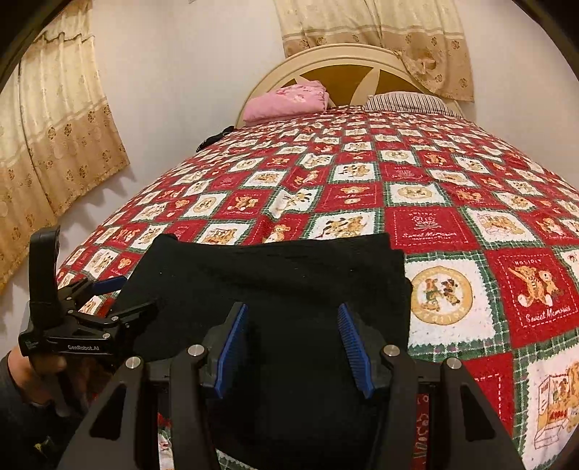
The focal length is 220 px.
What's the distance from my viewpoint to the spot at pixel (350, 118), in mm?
roughly 919 mm
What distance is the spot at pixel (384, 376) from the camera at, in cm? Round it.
roughly 6 cm
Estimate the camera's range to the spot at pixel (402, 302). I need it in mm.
roughly 121 mm
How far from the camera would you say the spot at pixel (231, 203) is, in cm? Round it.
roughly 39 cm
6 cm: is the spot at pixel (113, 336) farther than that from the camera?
yes
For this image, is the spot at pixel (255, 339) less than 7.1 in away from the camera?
yes
